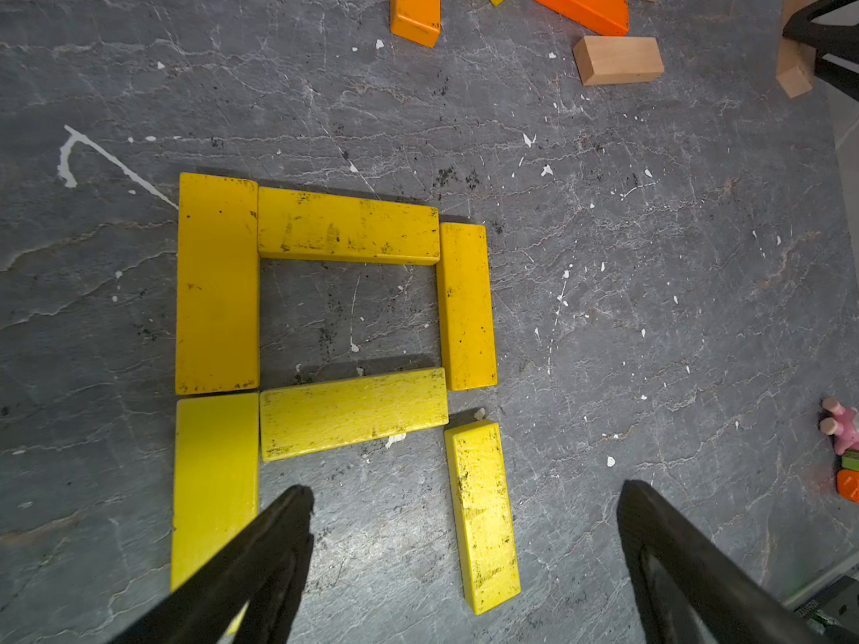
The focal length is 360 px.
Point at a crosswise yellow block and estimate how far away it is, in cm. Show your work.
Location: (320, 417)
Edge pixels: (260, 426), (446, 399)
Apparent size = √((446 - 260)² + (426 - 399)²) = 188 px
True size ≈ 8.8 cm
Distance = focal length · true size / apparent size = 360 · 8.8 / 188 = 16.9 cm
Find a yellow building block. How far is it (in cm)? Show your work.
Location: (216, 318)
Edge pixels: (217, 176), (217, 391)
Apparent size = 391 - 176 = 215 px
True size ≈ 8.9 cm
Distance = focal length · true size / apparent size = 360 · 8.9 / 215 = 14.9 cm
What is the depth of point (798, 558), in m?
0.346
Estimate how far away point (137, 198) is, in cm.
16.0
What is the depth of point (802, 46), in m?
0.269
